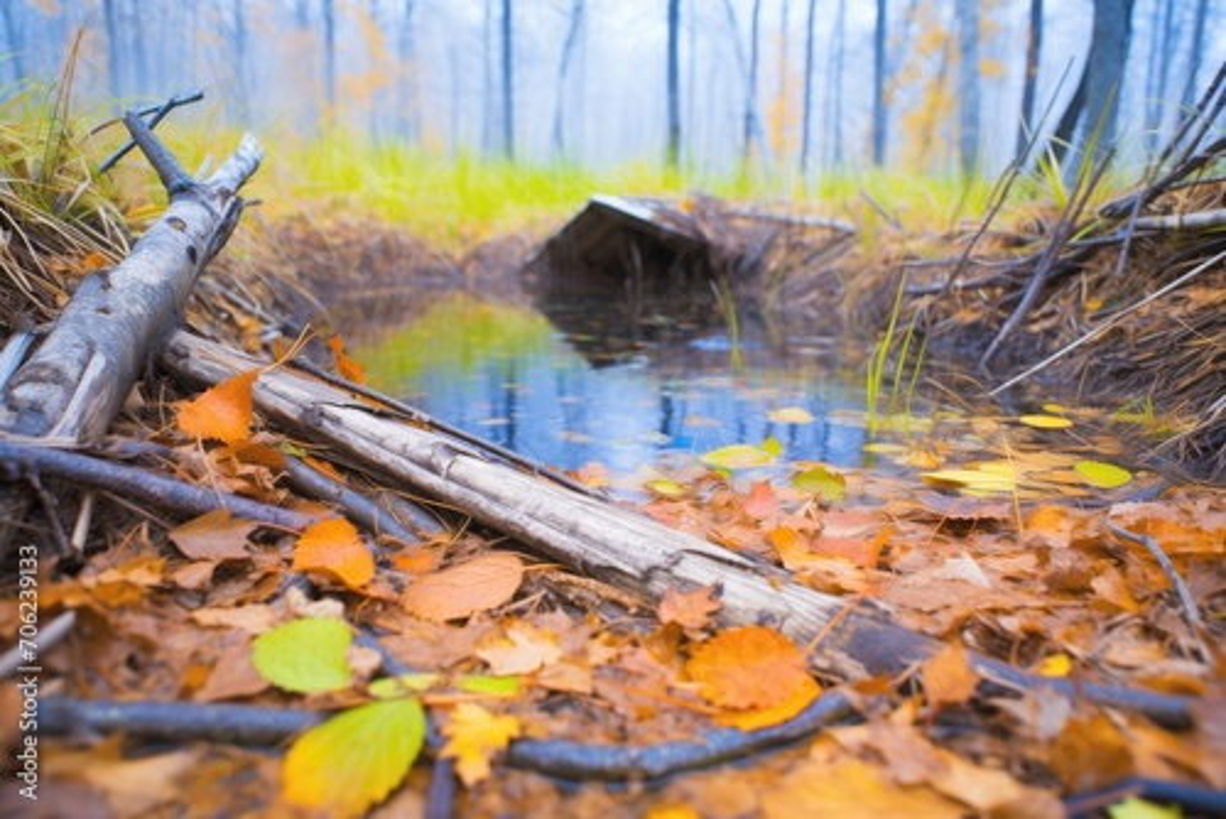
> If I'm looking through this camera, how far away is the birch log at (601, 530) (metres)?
The camera is separated from the birch log at (601, 530) by 0.626 meters.
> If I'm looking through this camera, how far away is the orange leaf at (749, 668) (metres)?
The camera is separated from the orange leaf at (749, 668) by 0.507 meters.
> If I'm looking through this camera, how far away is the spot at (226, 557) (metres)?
The camera is separated from the spot at (226, 557) by 0.568 meters.
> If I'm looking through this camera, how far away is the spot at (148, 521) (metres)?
The camera is separated from the spot at (148, 521) by 0.593 meters.
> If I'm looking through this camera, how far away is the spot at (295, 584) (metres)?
The camera is separated from the spot at (295, 584) by 0.562 meters.
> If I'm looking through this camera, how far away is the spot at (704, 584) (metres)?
The camera is separated from the spot at (704, 584) by 0.575 meters.
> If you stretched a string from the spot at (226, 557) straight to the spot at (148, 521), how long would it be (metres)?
The real-world distance between the spot at (226, 557) and the spot at (148, 521) is approximately 0.075 meters.
